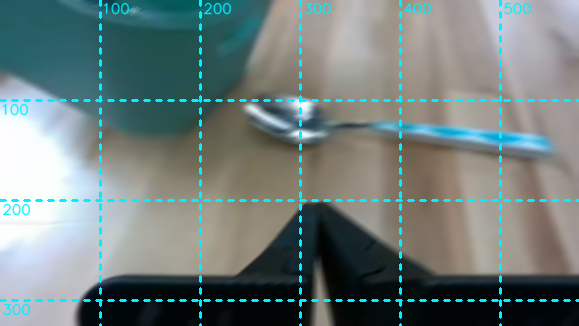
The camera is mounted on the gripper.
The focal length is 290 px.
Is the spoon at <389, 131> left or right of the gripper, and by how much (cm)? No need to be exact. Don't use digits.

Five centimetres to the right.

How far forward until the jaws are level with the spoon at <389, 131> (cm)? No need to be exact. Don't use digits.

Eight centimetres.

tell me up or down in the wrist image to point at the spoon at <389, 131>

Up.

